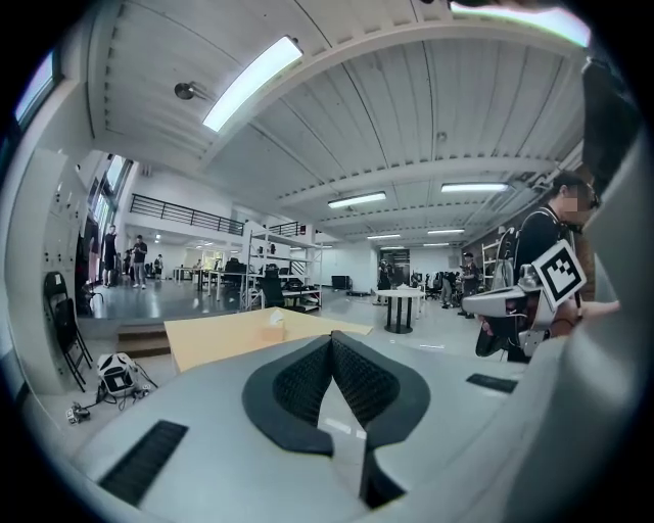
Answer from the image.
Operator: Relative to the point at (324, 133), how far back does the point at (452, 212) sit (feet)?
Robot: 6.0ft
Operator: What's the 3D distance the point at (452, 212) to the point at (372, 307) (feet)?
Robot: 11.5ft
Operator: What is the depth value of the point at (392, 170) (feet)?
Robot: 7.0ft
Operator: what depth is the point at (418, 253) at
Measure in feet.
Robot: 18.0ft
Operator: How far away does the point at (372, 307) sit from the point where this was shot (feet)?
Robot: 14.3ft
